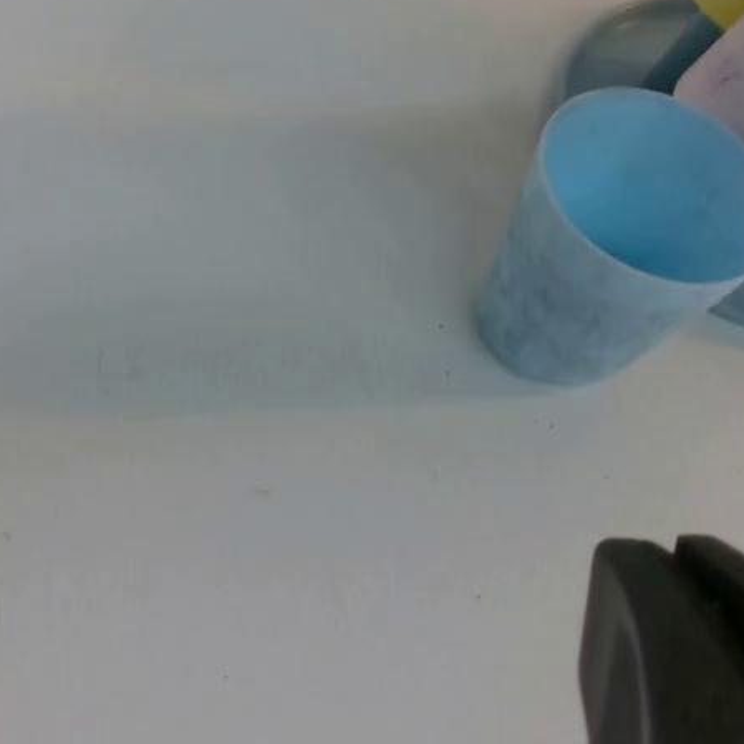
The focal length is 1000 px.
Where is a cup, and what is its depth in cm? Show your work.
Location: (648, 212)
Edges: (478, 326), (732, 134)
Apparent size = sqrt((732 - 478)^2 + (326 - 134)^2) = 318 px
True size ≈ 10.6 cm
Distance from the camera = focal length * true size / apparent size = 1000 * 10.6 / 318 = 33.3 cm
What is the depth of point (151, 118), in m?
0.417
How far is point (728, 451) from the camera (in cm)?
37.6
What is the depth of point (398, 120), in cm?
44.0
